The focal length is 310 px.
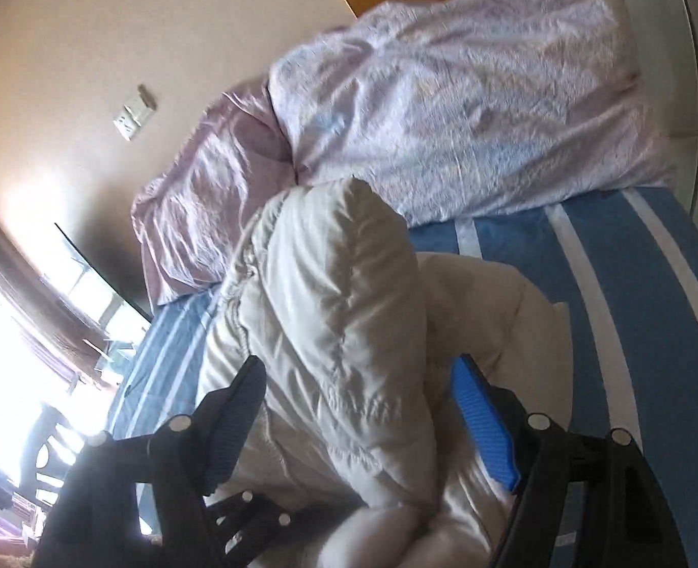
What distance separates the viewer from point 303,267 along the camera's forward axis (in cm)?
14.9

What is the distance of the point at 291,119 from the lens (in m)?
0.432

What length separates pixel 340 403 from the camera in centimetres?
13.2

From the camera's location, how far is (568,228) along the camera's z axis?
0.318 metres

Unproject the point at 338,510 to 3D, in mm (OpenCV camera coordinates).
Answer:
(-7, 130, 145)

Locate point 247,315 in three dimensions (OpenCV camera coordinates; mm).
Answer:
(-59, 18, 174)

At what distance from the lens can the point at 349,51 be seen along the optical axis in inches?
13.36

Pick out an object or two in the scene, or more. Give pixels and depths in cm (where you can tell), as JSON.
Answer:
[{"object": "crumpled pale pink duvet", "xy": [453, 97], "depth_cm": 30.7}, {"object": "bed", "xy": [667, 337]}, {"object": "jacket", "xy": [331, 316], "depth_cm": 13.6}, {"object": "bright window", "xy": [0, 347]}]

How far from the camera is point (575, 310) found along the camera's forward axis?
0.254 meters

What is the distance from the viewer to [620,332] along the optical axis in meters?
0.211

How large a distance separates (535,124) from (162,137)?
80.2 centimetres

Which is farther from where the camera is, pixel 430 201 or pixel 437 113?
pixel 430 201

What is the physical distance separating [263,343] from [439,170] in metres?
0.316

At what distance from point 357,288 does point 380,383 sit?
4.2 cm

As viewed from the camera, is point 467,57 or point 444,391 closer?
point 444,391

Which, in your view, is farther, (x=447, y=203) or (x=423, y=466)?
(x=447, y=203)

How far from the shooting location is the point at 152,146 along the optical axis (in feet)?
2.142

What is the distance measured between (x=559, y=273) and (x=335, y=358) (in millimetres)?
289
